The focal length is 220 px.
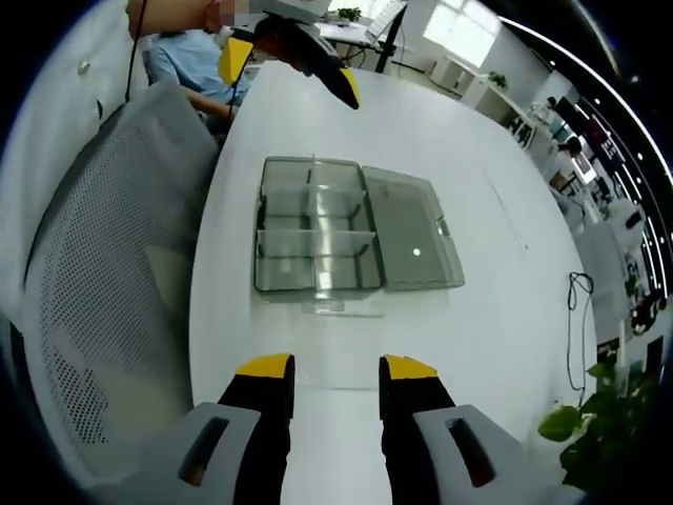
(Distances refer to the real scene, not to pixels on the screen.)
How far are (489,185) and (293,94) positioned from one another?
502 mm

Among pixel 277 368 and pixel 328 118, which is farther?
pixel 328 118

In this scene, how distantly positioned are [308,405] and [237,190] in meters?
0.265

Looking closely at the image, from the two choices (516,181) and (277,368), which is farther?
(516,181)

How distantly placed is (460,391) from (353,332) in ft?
0.540

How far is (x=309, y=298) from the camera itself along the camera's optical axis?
18.3 cm

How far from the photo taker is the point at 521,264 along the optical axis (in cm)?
33.4

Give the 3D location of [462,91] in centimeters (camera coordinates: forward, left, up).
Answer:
(309.7, -259.7, 346.8)

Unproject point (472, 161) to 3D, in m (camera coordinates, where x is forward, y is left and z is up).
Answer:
(0.445, -0.339, 0.241)

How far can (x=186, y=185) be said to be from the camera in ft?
0.776

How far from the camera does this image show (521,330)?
27.0cm

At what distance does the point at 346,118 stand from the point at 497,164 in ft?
1.564

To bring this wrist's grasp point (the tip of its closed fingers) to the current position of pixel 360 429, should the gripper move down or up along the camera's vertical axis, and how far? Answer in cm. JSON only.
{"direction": "down", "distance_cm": 11.3}

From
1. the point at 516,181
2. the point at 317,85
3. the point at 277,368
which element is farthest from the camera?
the point at 516,181

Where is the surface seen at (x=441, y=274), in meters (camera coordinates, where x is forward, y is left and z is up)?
(0.247, -0.125, -0.020)

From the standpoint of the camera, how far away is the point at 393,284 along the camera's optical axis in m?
0.215

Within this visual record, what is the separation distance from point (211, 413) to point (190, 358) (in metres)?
0.169

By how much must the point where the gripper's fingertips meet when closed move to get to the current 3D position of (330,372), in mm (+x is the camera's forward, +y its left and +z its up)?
(73, 10, -51)

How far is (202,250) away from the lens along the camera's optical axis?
0.219 metres

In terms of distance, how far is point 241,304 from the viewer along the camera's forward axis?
0.207 meters

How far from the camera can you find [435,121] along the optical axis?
0.494 meters

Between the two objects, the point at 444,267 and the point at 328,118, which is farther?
the point at 328,118

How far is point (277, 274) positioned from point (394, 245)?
133 mm

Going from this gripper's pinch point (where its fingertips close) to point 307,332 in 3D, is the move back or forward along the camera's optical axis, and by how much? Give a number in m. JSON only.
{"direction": "forward", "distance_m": 0.085}

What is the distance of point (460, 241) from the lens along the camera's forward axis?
0.311 meters

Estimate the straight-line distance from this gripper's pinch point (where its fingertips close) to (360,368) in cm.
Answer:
9.7

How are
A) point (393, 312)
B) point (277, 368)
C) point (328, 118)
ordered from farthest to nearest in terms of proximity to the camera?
1. point (328, 118)
2. point (393, 312)
3. point (277, 368)
